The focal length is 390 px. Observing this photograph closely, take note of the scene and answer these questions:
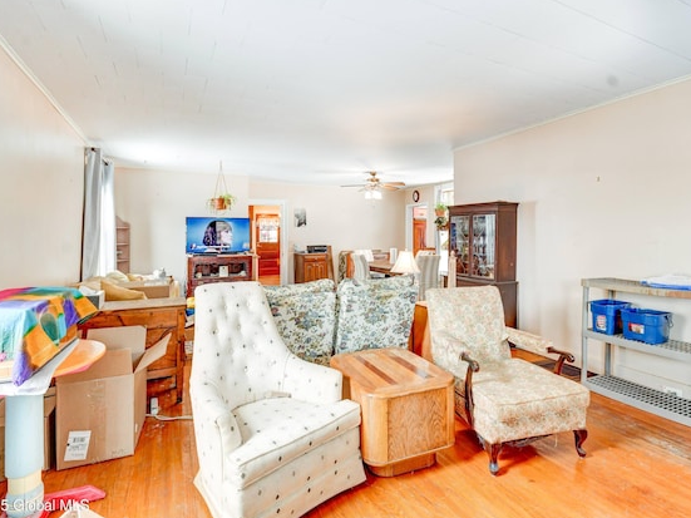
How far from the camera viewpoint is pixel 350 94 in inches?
130

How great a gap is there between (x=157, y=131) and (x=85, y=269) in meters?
1.75

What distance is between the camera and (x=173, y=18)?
2228mm

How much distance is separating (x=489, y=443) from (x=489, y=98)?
9.00 ft

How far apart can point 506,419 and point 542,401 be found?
244 millimetres

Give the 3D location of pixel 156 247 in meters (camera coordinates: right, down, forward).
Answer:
(-3.33, -0.20, 7.14)

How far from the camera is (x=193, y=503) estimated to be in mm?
1950

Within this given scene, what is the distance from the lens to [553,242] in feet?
13.1

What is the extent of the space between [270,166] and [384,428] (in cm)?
536

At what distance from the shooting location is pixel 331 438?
75.5 inches

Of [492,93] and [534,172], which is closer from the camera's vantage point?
[492,93]

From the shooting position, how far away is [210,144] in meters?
5.15

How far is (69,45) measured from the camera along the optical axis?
2571 mm

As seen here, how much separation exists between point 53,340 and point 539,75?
11.1ft

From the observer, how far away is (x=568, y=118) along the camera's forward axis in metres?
3.79

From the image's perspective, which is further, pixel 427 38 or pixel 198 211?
pixel 198 211

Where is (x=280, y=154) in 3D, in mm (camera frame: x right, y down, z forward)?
(-921, -1485, 5688)

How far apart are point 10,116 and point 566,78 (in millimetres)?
3898

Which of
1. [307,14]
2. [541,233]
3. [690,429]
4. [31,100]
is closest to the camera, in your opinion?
[307,14]

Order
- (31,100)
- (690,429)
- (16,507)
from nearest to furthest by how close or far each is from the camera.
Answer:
(16,507), (690,429), (31,100)

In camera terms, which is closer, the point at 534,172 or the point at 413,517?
the point at 413,517

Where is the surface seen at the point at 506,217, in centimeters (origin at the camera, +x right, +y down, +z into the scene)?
(181, -46, 433)

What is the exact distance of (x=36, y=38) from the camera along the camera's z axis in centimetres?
248
